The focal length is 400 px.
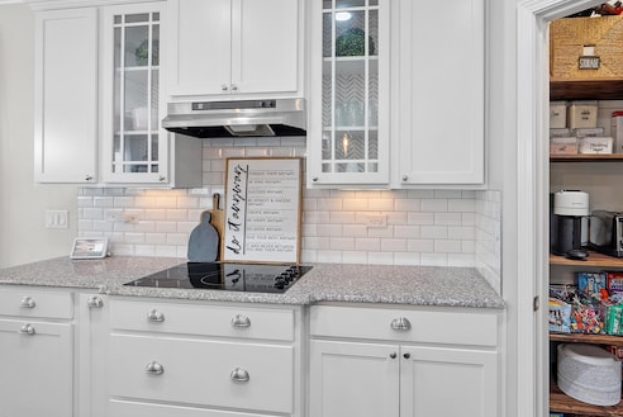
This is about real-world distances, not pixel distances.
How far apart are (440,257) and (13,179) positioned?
2849 millimetres

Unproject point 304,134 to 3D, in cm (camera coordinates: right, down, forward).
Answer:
(-4, -43, 231)

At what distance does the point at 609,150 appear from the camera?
172cm

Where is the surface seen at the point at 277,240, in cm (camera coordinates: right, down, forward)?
(-19, 18, 242)

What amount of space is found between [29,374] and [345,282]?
164cm

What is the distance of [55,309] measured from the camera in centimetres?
211

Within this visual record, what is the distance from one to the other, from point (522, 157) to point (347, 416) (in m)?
1.29

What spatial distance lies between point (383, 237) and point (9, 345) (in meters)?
1.99

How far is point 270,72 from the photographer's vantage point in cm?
200

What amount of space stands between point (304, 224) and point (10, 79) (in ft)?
7.36

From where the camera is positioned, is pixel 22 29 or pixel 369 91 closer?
pixel 369 91

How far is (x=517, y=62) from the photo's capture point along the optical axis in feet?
4.82

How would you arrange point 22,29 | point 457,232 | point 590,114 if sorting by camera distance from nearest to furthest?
point 590,114 < point 457,232 < point 22,29

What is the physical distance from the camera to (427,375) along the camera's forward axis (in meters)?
1.69

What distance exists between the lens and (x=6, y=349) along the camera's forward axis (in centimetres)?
217

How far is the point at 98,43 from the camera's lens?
229cm

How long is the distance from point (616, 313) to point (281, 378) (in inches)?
59.0

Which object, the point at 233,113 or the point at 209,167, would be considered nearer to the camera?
the point at 233,113

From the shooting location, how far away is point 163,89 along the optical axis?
2.15m

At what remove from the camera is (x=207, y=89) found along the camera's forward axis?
2.08 meters

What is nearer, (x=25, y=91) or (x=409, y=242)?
(x=409, y=242)

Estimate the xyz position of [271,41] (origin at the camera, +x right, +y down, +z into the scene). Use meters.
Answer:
(-0.20, -0.84, 1.99)

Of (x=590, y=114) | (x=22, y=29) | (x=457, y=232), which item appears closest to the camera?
(x=590, y=114)
